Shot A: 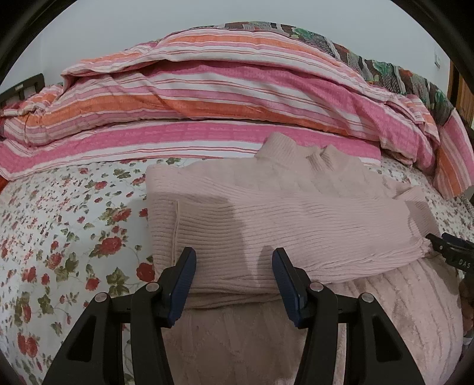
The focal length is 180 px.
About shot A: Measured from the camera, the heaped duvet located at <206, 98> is twenty-seven centimetres away.
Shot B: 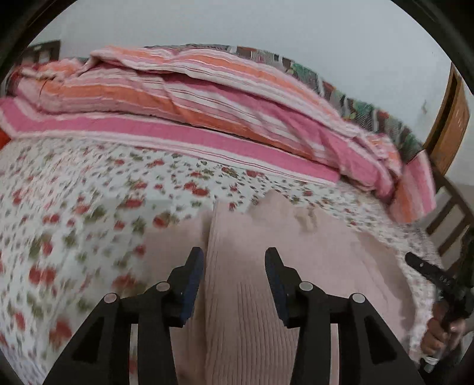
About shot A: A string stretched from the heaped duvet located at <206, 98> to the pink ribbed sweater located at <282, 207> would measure twenty-three centimetres.
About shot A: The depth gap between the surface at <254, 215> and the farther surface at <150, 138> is twelve centimetres.
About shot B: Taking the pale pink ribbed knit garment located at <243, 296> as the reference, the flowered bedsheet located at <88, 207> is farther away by three centimetres.
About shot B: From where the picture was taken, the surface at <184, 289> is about eight centimetres away.
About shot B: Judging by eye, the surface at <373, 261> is twenty-four centimetres from the camera.
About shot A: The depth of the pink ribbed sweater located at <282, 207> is fifteen centimetres.
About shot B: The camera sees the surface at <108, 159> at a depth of twenty-five centimetres.
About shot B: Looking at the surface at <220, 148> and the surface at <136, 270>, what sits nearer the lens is the surface at <136, 270>.
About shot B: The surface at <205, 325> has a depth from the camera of eleven centimetres.
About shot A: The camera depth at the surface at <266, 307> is eleven centimetres.
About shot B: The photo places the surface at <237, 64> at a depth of thirty-three centimetres.
